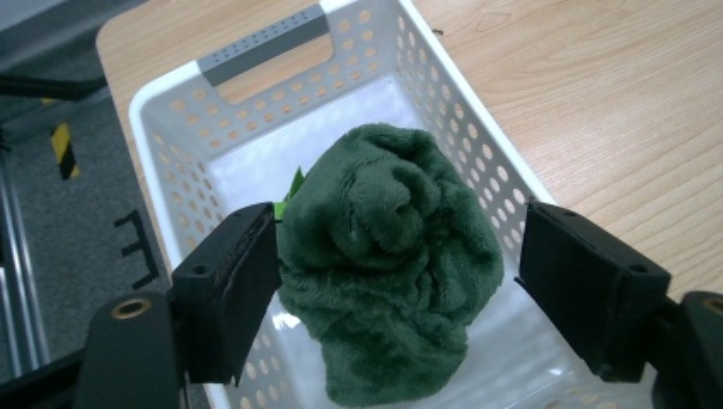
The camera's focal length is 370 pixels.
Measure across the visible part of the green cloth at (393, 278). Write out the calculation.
True span ~ 12.6 cm
Opposite edges: (329, 148), (444, 382)
Span in pixels = sqrt((444 - 329)**2 + (382 - 148)**2) = 261 px
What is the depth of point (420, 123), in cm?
26.4
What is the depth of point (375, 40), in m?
0.245
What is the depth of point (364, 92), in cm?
27.8
